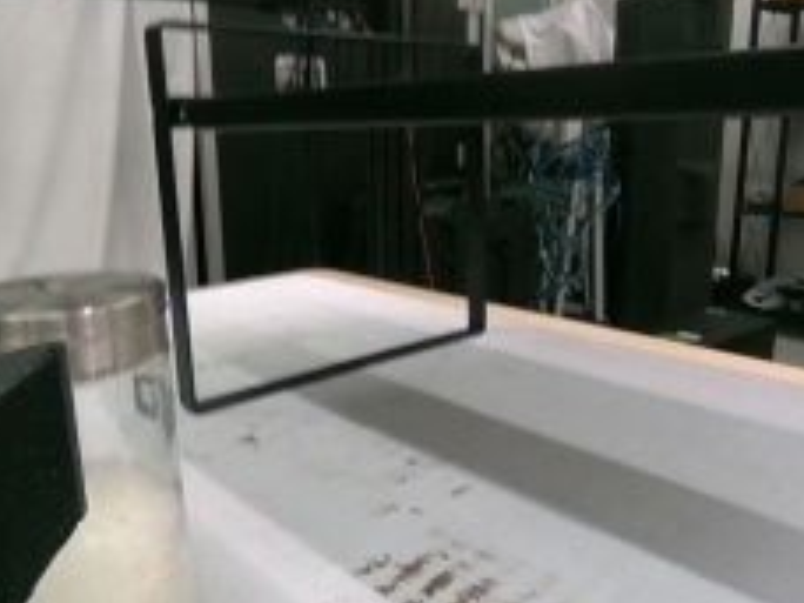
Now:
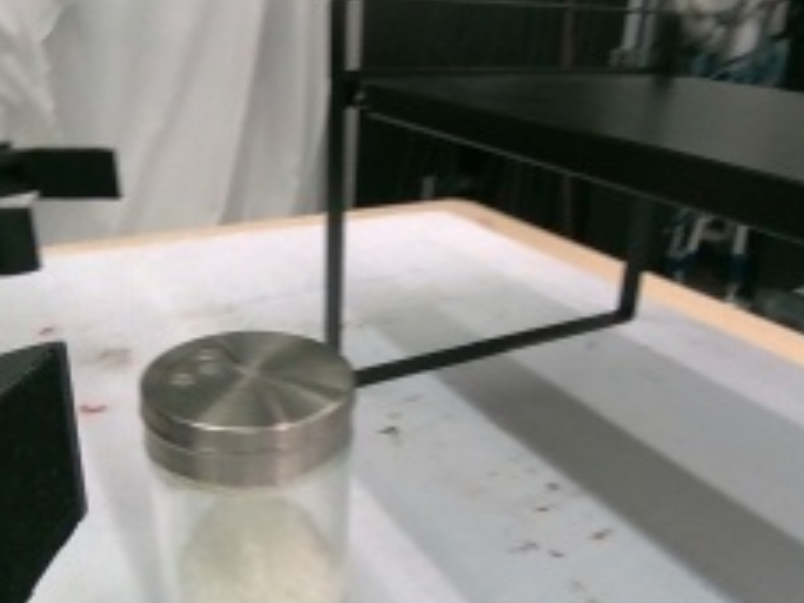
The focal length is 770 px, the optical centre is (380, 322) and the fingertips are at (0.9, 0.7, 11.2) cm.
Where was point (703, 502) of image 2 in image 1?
[555, 455]
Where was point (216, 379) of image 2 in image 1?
[22, 294]
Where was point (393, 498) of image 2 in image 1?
[251, 490]
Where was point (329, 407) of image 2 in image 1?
[132, 299]
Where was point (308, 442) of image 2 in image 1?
[114, 330]
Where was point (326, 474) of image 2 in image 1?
[139, 376]
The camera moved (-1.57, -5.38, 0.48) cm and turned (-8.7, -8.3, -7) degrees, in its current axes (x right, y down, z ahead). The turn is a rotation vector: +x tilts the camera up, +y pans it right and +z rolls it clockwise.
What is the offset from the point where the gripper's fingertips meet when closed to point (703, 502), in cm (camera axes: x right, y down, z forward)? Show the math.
Same point in image 1: (555, 455)
Lens distortion: small
Without the rotation = (555, 455) rotated by (8.7, 8.3, 7) degrees = (662, 368)
Disparity in y = 368 - 502 = -134 px
Pixels from centre = 368 - 322 = 46 px
Depth = (focal length · move down - pixels from centre · move ahead) / disparity = (770 · (-5.38) - 46 · 0.48) / (-134) = (-4142.6 - 22.08) / (-134) = -4164.68 / (-134) = 31.1 cm
Right of the camera = (x - centre x) · depth / focal length = (703 - 380) · 31.1 / 770 = 13.0 cm
Down from the camera = (y - centre y) · depth / focal length = (502 - 322) · 31.1 / 770 = 7.3 cm
Offset = (right, down, depth) - fingertips = (13.0, 7.3, 31.1) - (0.9, 0.7, 11.2) = (12.1, 6.6, 19.9) cm
Between the fingers? no
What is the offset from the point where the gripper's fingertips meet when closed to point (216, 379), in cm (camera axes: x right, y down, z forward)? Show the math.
Same point in image 1: (22, 294)
Lens distortion: small
Without the rotation = (22, 294) rotated by (8.7, 8.3, 7) degrees = (157, 144)
Disparity in y = 144 - 379 = -235 px
Pixels from centre = 144 - 322 = -178 px
Depth = (focal length · move down - pixels from centre · move ahead) / disparity = (770 · (-5.38) - (-178) · 0.48) / (-235) = (-4142.6 - (-85.44)) / (-235) = -4057.16 / (-235) = 17.3 cm
Right of the camera = (x - centre x) · depth / focal length = (216 - 380) · 17.3 / 770 = -3.7 cm
Down from the camera = (y - centre y) · depth / focal length = (379 - 322) · 17.3 / 770 = 1.3 cm
Offset = (right, down, depth) - fingertips = (-3.7, 1.3, 17.3) - (0.9, 0.7, 11.2) = (-4.6, 0.6, 6.1) cm
Between the fingers? no
